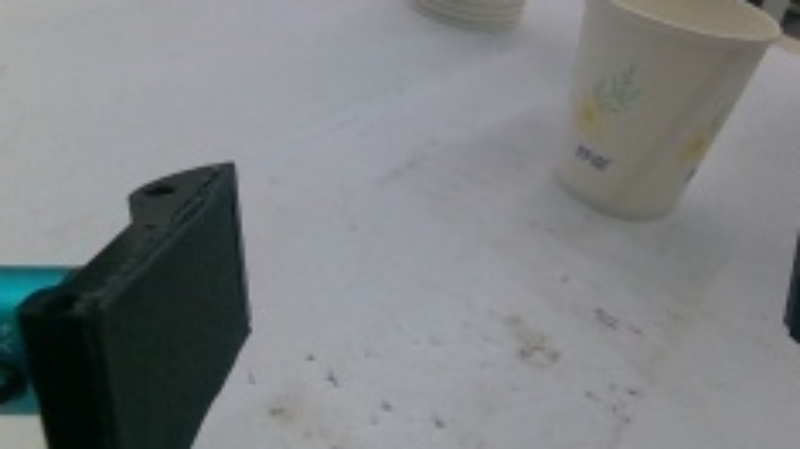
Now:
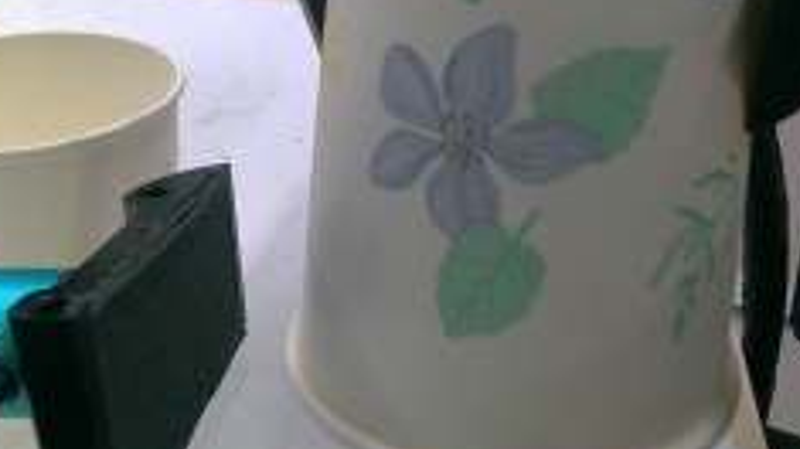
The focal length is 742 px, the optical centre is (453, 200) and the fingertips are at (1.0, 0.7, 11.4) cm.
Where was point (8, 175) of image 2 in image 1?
[681, 47]
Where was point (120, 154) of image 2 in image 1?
[739, 59]
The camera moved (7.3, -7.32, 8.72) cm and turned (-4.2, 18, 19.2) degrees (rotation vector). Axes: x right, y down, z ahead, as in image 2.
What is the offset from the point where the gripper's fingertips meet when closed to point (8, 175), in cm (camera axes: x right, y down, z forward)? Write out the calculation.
Match in image 1: (681, 47)
Lens distortion: small
Corrected for the turn = (681, 47) rotated by (4.2, -18, -19.2) degrees = (377, -31)
Parallax in x = 377 - 8 = 369 px
Pixels from centre = 377 - 453 = -76 px
Depth = (focal length * move right - pixels from centre * move ahead) / parallax = (742 * 7.3 - (-76) * 8.72) / 369 = (5416.6 - (-662.72)) / 369 = 6079.32 / 369 = 16.5 cm
Right of the camera = (x - centre x) * depth / focal length = (8 - 453) * 16.5 / 742 = -9.9 cm
Down from the camera = (y - centre y) * depth / focal length = (175 - 200) * 16.5 / 742 = -0.6 cm
Offset = (right, down, depth) - fingertips = (-9.9, -0.6, 16.5) - (1.0, 0.7, 11.4) = (-10.9, -1.3, 5.1) cm
Would the fingertips close on that exact spot? no
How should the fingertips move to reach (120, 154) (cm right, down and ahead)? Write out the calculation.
Match in image 1: (739, 59)
Lens distortion: small
Corrected for the turn = (739, 59) rotated by (4.2, -18, -19.2) degrees = (432, -34)
Parallax in x = 432 - 120 = 312 px
Pixels from centre = 432 - 453 = -21 px
Depth = (focal length * move right - pixels from centre * move ahead) / parallax = (742 * 7.3 - (-21) * 8.72) / 312 = (5416.6 - (-183.12)) / 312 = 5599.72 / 312 = 17.9 cm
Right of the camera = (x - centre x) * depth / focal length = (120 - 453) * 17.9 / 742 = -8.0 cm
Down from the camera = (y - centre y) * depth / focal length = (154 - 200) * 17.9 / 742 = -1.1 cm
Offset = (right, down, depth) - fingertips = (-8.0, -1.1, 17.9) - (1.0, 0.7, 11.4) = (-9.0, -1.8, 6.5) cm
Would the fingertips close on that exact spot? no
